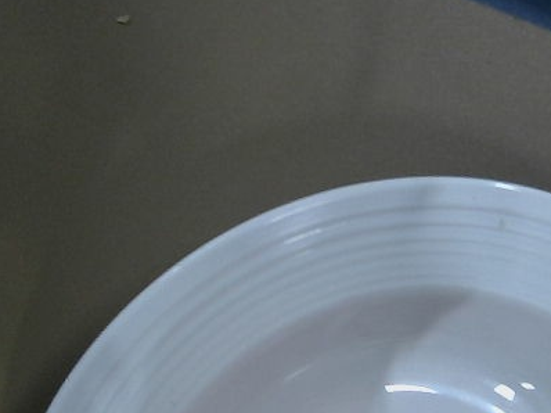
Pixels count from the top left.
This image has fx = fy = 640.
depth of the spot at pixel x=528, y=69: 19.9 cm
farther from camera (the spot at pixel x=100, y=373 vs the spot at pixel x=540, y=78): the spot at pixel x=540, y=78
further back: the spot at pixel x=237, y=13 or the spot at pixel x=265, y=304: the spot at pixel x=237, y=13
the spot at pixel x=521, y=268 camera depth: 16.5 cm
